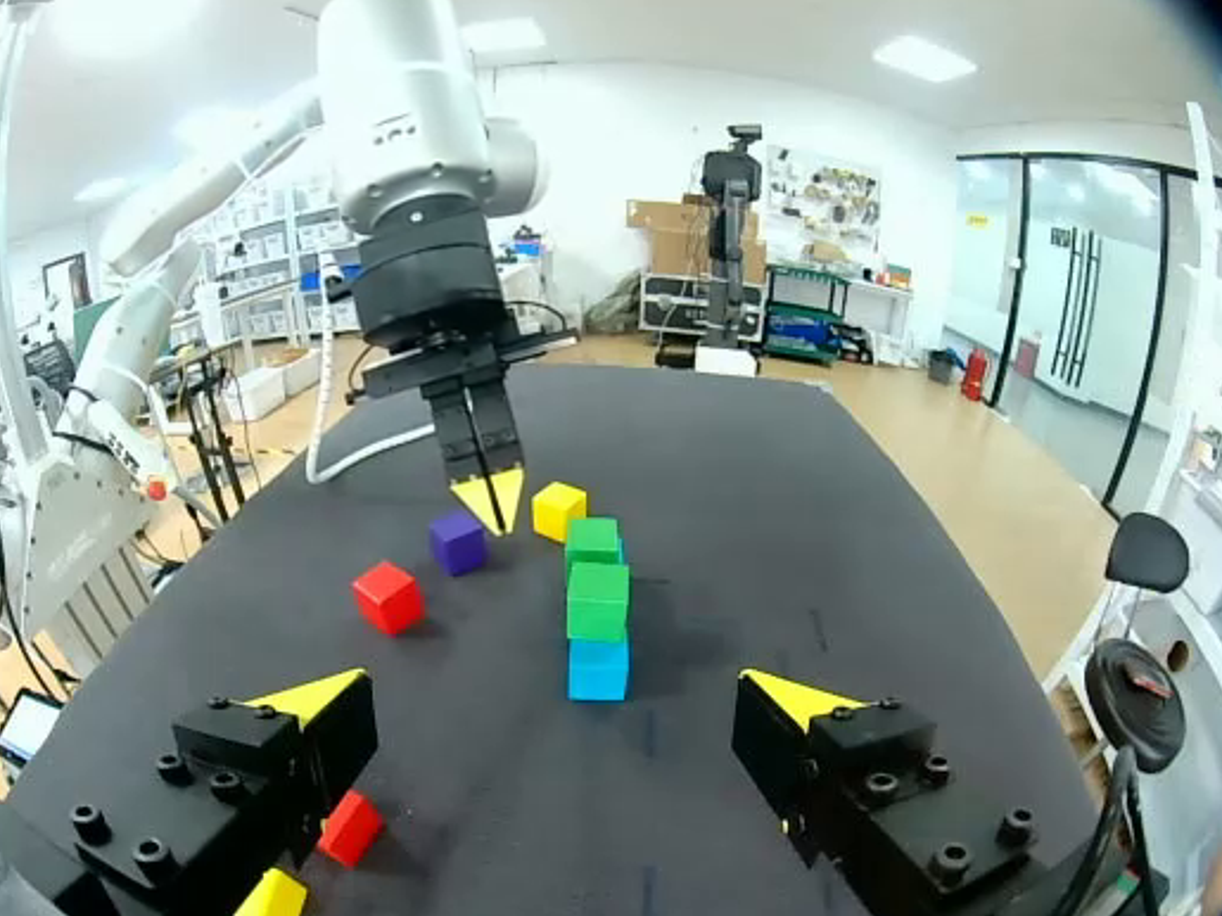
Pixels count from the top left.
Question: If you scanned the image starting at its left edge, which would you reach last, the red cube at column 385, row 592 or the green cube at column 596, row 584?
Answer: The green cube.

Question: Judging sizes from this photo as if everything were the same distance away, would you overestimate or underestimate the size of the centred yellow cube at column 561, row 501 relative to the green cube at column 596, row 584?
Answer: Underestimate.

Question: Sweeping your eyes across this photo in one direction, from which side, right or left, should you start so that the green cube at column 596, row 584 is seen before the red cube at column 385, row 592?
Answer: Right.

